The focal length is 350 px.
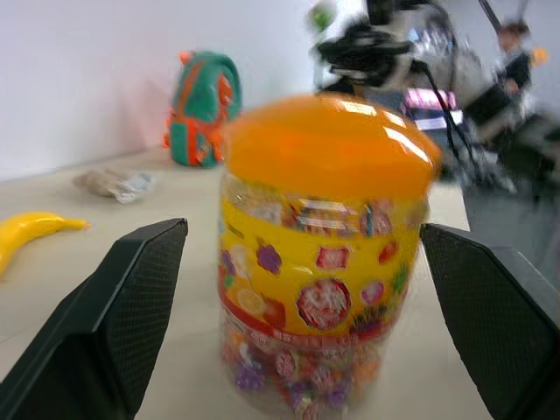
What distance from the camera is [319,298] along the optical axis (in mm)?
148

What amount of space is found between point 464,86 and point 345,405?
0.376m

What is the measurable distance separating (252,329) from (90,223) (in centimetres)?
33.8

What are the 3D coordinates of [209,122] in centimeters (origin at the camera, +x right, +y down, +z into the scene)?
(-13.5, -17.1, 66.2)

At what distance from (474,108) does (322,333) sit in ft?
1.233

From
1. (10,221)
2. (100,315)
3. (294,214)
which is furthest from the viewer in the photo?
(10,221)

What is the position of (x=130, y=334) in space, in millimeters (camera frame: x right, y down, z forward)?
(-28, 24, 65)

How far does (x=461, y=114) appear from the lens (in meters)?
0.424

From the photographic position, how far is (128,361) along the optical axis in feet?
0.212

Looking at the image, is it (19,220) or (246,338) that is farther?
(19,220)

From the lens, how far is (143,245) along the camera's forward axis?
0.074m

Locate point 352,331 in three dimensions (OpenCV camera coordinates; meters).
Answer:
(0.033, 0.056, 0.160)

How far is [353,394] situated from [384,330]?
0.052m

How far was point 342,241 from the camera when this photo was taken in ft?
0.446

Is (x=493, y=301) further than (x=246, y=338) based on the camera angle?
No

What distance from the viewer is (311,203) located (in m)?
0.132

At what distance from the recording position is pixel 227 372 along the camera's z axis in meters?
0.220

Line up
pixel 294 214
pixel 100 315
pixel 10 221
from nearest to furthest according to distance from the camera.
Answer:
pixel 100 315 < pixel 294 214 < pixel 10 221

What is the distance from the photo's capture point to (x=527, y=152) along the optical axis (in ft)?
1.232

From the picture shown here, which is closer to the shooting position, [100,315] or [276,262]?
[100,315]

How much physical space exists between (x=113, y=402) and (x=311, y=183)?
9.1cm

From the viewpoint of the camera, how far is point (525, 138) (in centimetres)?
37.6

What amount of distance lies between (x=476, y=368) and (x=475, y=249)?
0.084ft
